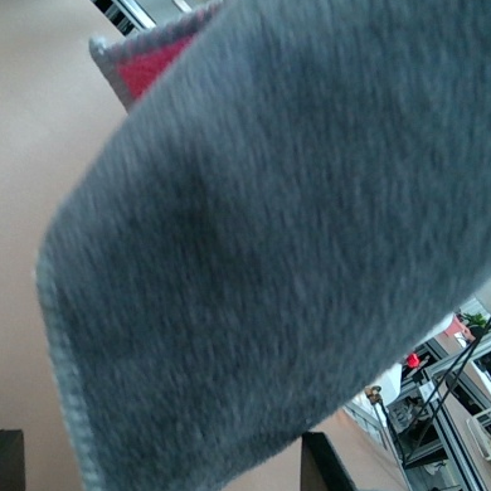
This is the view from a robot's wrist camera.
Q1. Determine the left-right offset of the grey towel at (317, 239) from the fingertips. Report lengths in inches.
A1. Close to 1.6 in right.

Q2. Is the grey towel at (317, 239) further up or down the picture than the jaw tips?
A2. The grey towel at (317, 239) is further up in the picture.

